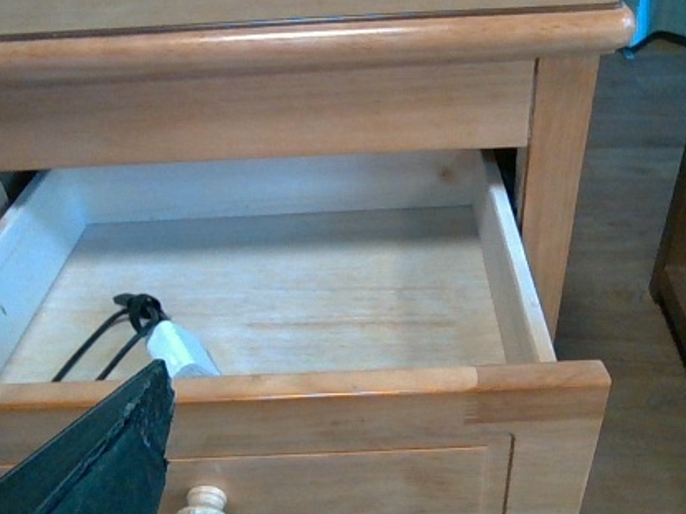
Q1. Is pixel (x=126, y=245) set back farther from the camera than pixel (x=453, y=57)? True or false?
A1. True.

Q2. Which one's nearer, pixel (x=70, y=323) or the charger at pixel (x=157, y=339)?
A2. The charger at pixel (x=157, y=339).

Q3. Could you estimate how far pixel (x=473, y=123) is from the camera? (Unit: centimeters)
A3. ~40.6 centimeters.

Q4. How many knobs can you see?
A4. One knob

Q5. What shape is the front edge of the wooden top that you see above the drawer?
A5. Rounded

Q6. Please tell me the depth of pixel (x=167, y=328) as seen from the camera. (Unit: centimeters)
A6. ~41.7 centimeters.

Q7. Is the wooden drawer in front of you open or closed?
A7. The drawer is open.

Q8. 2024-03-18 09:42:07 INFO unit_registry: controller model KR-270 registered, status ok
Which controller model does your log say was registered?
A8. The log says controller model KR-270 was registered.

